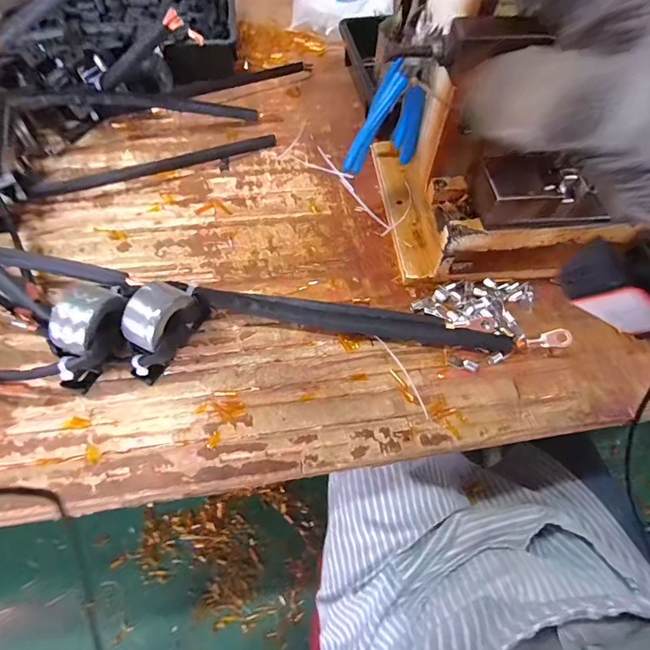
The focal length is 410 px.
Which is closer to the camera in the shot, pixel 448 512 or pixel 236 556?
pixel 448 512

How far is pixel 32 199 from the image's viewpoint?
0.52 m

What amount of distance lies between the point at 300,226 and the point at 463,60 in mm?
266

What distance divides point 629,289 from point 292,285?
330mm

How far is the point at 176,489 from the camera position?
0.35 m

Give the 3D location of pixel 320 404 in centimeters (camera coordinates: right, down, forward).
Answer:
(-0.5, 7.8, 39.8)

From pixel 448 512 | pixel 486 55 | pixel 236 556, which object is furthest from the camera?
pixel 236 556

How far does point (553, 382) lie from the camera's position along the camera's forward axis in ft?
1.37

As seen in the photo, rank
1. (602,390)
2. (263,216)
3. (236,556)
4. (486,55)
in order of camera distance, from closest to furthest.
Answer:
(486,55)
(602,390)
(263,216)
(236,556)

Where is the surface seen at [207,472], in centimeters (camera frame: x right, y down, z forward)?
(-10.5, 13.2, 36.3)

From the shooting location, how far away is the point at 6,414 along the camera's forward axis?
15.06 inches

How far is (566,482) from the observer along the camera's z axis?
0.55 metres

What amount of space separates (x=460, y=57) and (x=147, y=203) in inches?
16.09

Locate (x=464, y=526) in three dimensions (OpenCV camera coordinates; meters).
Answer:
(0.154, 0.222, 0.447)

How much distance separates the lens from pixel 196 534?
95.6cm

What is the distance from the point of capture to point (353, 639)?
0.41 meters

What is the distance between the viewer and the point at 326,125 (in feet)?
2.06

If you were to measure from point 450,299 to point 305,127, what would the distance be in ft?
1.19

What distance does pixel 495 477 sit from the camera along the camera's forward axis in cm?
57.7

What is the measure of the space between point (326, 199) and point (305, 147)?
0.11 metres

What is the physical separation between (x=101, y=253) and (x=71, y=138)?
0.758ft

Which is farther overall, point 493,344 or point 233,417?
point 493,344
